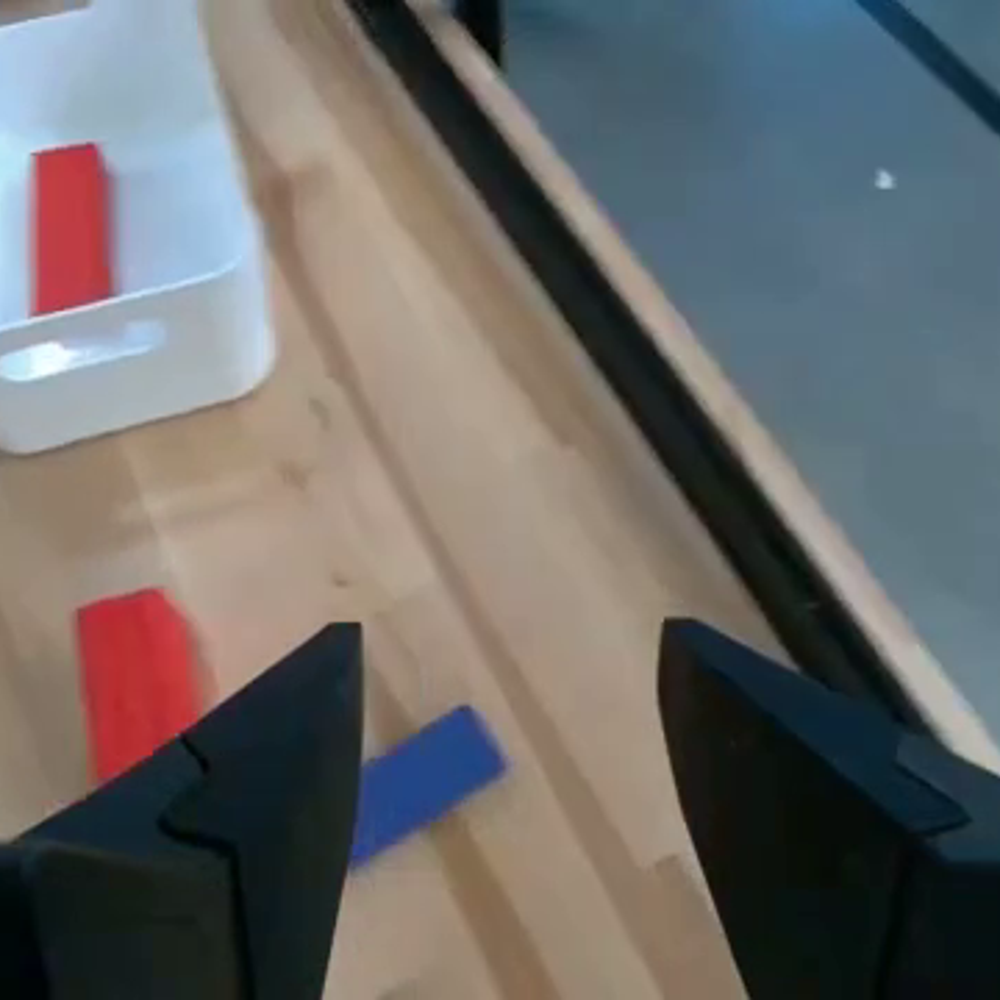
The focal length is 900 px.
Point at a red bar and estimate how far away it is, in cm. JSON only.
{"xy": [137, 684], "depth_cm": 28.6}
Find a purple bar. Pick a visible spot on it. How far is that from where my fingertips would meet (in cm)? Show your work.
Where the fingertips would meet: pixel (525, 657), depth ≈ 10.9 cm
Purple bar: pixel (426, 779), depth ≈ 28.8 cm
Ahead = object depth - fingertip depth = 28.8 - 10.9 = 17.9 cm
Right of the fingertips ≈ -1.4 cm
Down from the fingertips ≈ 7.0 cm
Distance = √(ahead² + right² + down²) = √(17.9² + (-1.4)² + 7.0²) = 19.3 cm
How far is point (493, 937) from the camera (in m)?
0.281
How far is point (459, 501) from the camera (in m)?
0.346
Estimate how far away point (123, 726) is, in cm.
28.0
